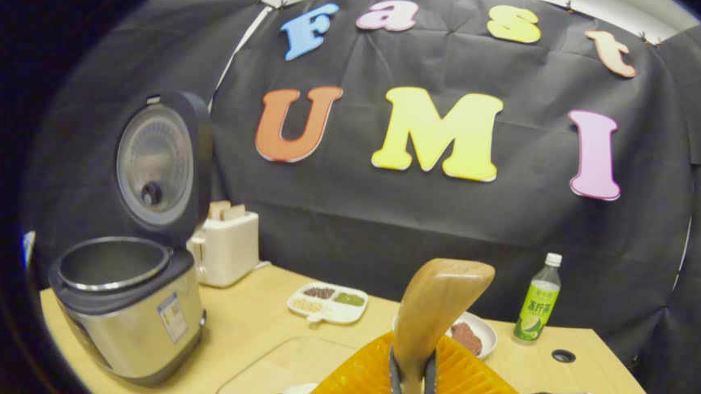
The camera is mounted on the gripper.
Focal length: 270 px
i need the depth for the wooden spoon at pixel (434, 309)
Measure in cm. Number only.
7.8
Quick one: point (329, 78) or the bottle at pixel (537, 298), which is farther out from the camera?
point (329, 78)
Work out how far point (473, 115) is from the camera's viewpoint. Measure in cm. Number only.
67.0
